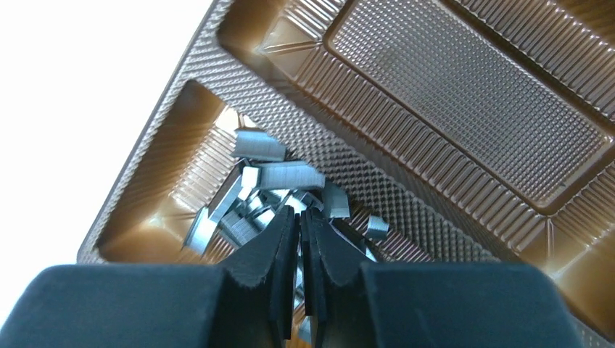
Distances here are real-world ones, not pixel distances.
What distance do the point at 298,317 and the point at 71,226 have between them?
0.157 metres

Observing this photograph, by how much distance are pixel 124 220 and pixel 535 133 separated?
0.662 ft

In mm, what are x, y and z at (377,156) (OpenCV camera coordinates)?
(30, -7, 133)

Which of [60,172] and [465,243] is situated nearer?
[465,243]

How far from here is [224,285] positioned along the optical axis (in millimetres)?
39

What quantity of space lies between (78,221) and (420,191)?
8.16 inches

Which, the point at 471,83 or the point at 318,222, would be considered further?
the point at 471,83

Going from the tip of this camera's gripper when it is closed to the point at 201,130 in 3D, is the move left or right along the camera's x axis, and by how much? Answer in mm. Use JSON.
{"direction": "left", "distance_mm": 51}

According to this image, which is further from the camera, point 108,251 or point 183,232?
point 183,232

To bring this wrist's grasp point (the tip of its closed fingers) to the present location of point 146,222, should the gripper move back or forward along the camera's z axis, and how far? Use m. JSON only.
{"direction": "forward", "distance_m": 0.025}

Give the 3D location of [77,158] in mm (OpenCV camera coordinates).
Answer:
(-139, -9, 190)

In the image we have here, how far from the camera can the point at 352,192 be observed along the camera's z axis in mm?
120

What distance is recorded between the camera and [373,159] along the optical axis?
0.407 feet

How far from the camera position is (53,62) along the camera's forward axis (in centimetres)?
17.8

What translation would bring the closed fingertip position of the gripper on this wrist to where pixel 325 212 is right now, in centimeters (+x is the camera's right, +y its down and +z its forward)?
(1.4, 0.2, 1.4)

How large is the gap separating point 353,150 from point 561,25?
0.109 m

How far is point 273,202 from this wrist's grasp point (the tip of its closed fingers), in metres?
0.024

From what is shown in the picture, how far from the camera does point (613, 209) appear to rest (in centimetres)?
14.7

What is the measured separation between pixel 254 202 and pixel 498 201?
0.404ft

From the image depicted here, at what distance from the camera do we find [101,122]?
18.2 cm

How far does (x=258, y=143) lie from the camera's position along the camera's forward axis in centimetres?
16.0

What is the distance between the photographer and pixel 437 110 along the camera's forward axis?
0.494 ft

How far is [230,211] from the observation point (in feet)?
0.561

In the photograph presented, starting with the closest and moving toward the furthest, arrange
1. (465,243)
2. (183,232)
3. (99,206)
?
(465,243) < (99,206) < (183,232)

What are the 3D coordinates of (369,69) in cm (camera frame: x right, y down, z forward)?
(3.1, -5.0, 15.2)

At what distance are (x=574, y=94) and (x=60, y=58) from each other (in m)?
0.265

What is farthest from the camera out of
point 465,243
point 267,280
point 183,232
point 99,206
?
point 183,232
